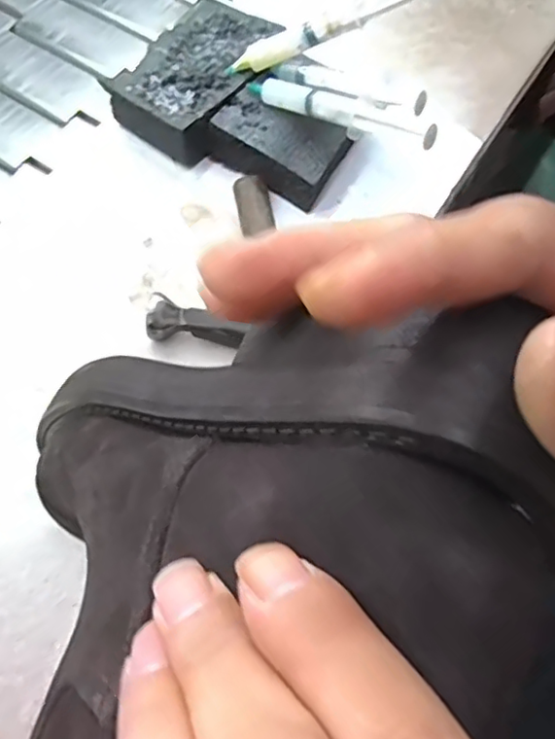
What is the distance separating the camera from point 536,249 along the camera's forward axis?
118 millimetres

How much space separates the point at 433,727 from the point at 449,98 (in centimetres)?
48.3

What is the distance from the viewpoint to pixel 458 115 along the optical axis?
47.2 cm

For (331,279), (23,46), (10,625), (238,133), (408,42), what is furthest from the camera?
(23,46)

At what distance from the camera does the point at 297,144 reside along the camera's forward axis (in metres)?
0.411

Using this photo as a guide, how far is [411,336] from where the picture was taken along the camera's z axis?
5.24 inches

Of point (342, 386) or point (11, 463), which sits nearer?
point (342, 386)

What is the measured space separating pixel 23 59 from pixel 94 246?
0.272m

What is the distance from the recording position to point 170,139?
418 millimetres

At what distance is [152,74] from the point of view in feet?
1.414

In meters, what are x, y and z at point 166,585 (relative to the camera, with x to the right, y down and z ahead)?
(-0.024, 0.047, 0.133)

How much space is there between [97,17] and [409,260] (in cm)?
60.5

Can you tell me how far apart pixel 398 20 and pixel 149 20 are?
0.244 m

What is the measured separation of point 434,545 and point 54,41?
0.618 meters

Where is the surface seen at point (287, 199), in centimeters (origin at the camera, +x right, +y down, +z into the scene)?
(0.7, -12.1, 42.8)

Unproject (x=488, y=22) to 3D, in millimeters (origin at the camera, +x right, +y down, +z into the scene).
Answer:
(180, -295, 512)

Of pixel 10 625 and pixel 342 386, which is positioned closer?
pixel 342 386

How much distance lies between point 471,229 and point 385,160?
35.4 centimetres

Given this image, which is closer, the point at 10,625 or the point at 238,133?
the point at 10,625

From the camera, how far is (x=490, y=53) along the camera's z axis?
19.66 inches

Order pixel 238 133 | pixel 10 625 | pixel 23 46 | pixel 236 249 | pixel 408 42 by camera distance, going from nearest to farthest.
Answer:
pixel 236 249 → pixel 10 625 → pixel 238 133 → pixel 408 42 → pixel 23 46

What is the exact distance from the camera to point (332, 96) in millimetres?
388

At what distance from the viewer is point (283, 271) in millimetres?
135
